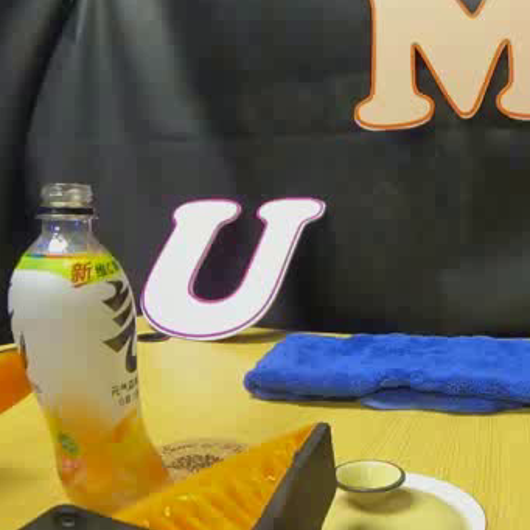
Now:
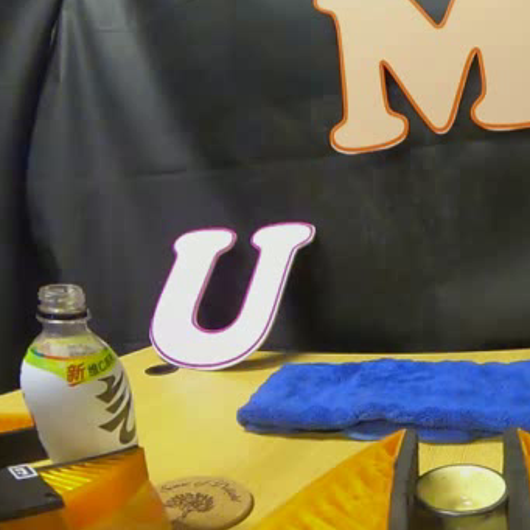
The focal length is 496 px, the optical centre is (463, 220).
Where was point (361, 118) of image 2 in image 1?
[387, 97]
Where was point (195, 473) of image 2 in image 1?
[196, 436]
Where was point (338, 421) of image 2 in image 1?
[356, 388]
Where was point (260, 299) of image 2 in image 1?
[263, 271]
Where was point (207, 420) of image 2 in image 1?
[194, 393]
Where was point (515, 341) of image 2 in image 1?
[513, 332]
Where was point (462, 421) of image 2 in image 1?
[489, 390]
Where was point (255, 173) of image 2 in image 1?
[268, 146]
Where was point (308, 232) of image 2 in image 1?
[318, 208]
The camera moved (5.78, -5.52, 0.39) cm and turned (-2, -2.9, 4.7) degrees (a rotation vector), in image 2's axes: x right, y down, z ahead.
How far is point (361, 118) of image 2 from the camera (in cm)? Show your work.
Same point in image 1: (387, 97)
Lens distortion: too large to triangulate
Estimated depth ≈ 76.1 cm
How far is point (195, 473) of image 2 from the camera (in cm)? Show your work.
Same point in image 1: (196, 436)
Lens distortion: too large to triangulate
Estimated depth ≈ 36.5 cm
